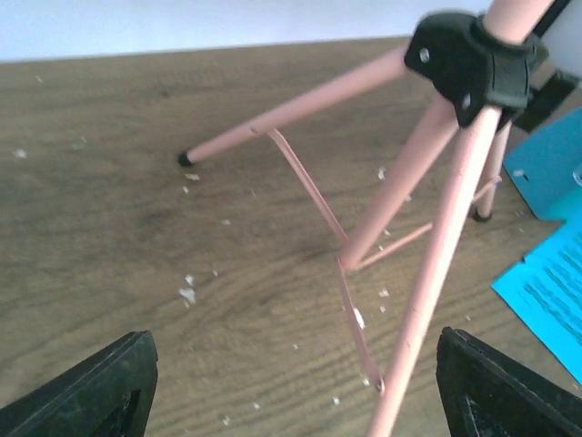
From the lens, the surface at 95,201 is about 369 millimeters away.
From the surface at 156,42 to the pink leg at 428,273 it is 508 millimeters.
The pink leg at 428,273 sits 171 millimeters from the camera.
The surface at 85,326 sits 305 millimeters from the camera.
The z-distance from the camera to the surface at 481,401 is 74 millimeters.
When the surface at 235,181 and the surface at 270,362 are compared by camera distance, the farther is the surface at 235,181.
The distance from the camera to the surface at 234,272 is 355 millimeters.
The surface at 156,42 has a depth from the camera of 505 millimeters.
